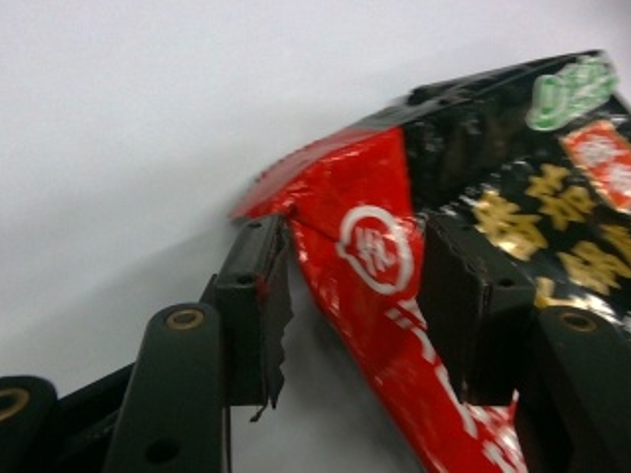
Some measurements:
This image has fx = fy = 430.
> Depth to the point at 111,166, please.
13.7 cm.
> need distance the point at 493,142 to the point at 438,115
2.3 cm.
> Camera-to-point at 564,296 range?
11.6 cm.
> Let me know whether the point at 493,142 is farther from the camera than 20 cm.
No.
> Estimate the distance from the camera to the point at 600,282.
12.9 cm.
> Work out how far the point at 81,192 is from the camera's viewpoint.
13.2 cm.
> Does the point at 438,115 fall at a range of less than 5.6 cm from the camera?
No.
